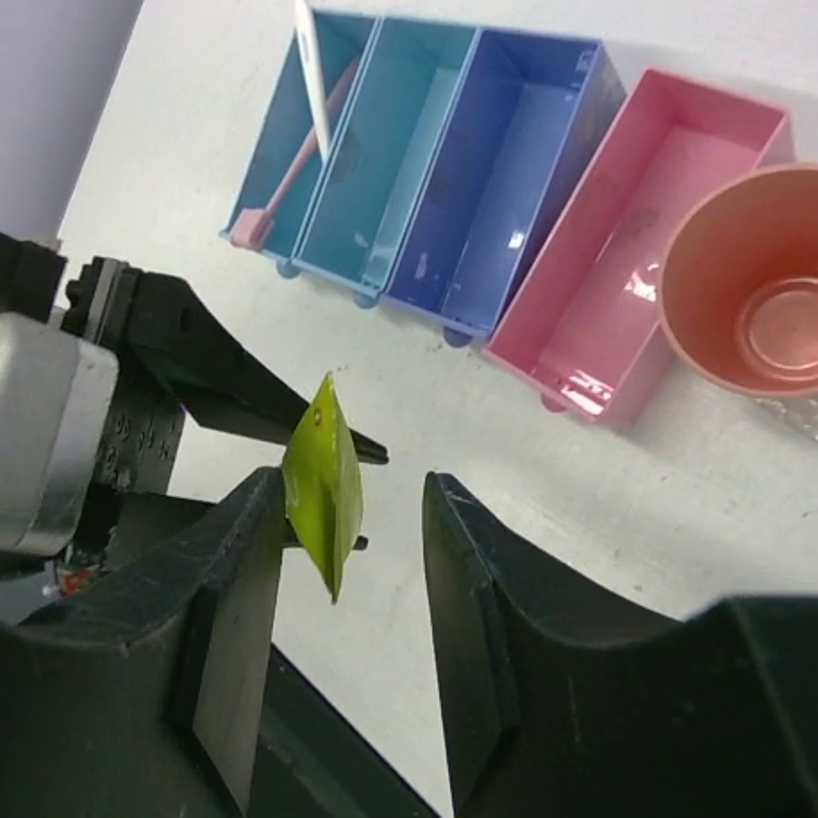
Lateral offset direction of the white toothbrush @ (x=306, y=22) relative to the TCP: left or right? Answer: Left
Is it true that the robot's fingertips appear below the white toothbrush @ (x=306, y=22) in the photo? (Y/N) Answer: Y
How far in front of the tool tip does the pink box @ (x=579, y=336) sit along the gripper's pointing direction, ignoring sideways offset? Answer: 22.1 cm
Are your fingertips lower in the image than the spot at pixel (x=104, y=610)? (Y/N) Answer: N
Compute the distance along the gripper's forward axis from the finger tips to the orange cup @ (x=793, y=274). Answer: 19.6 cm
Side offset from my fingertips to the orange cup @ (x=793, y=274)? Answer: 22.3 cm to the right
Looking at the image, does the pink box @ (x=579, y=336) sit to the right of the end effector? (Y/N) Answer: Y
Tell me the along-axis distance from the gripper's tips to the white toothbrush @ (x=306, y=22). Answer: 41.4 cm
